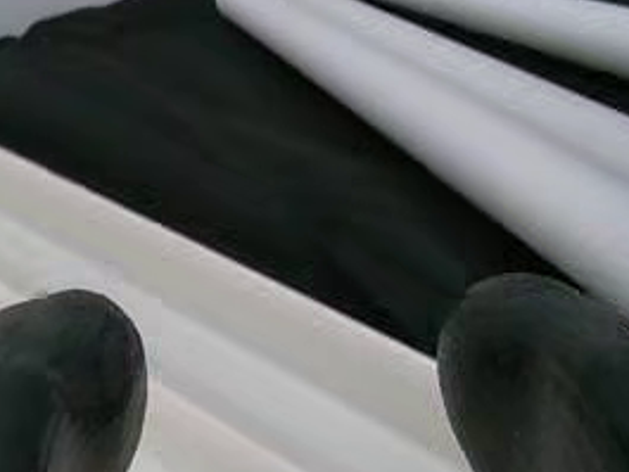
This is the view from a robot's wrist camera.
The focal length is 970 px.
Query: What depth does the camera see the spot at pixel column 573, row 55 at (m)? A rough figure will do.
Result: Somewhere near 0.46 m.
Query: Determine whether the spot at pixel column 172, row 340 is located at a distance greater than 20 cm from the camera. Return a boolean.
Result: true
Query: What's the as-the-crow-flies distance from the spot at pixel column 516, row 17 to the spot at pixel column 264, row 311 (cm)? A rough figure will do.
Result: Just about 26 cm.
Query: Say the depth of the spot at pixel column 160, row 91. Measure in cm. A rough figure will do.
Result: It's 44 cm away.
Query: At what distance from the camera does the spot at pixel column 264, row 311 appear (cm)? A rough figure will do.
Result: The spot at pixel column 264, row 311 sits about 28 cm away.
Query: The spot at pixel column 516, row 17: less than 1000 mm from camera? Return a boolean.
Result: true
